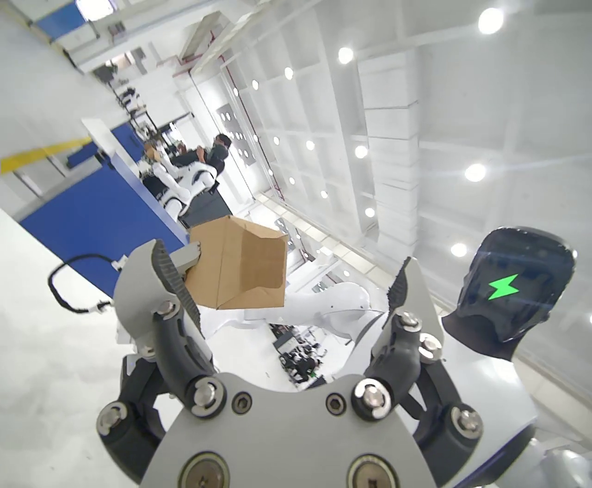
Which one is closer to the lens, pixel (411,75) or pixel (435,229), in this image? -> Pixel (411,75)
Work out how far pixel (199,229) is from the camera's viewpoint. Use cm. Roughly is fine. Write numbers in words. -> Twenty-three centimetres
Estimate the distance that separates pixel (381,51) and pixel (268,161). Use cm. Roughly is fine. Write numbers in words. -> Four hundred twenty-nine centimetres
